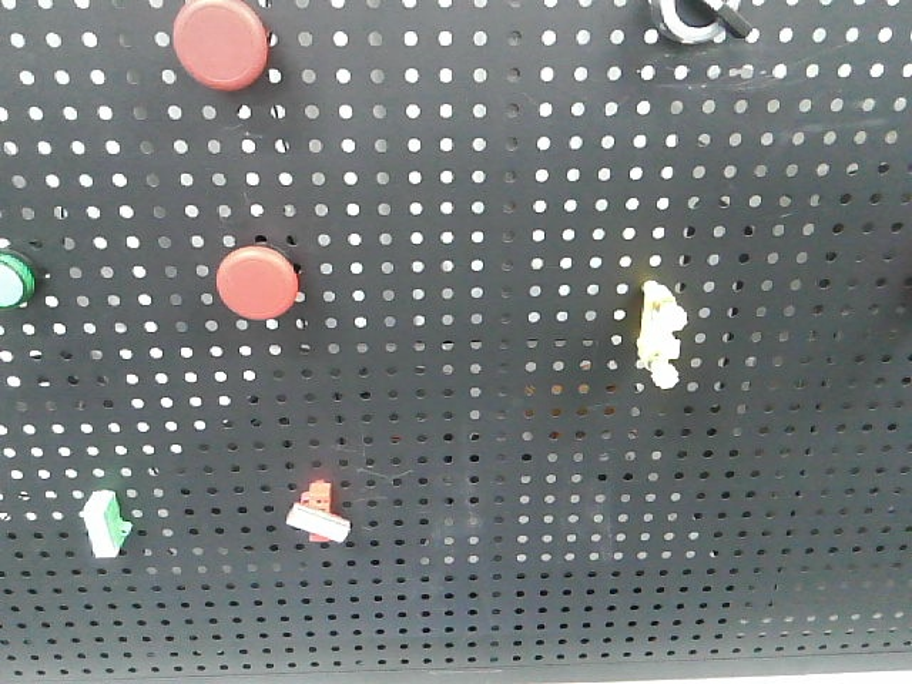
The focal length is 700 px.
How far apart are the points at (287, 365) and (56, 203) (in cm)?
13.8
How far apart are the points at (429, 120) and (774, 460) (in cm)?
29.4
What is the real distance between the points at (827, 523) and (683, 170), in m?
0.264
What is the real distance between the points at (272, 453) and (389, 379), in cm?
8.6
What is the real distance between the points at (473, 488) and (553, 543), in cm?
7.0
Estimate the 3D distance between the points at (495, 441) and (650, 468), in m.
0.099
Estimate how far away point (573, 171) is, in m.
0.349
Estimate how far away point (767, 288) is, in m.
0.386
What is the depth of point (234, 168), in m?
0.341
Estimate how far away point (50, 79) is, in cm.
31.9
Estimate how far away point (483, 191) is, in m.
0.352
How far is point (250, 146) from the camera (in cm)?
33.7
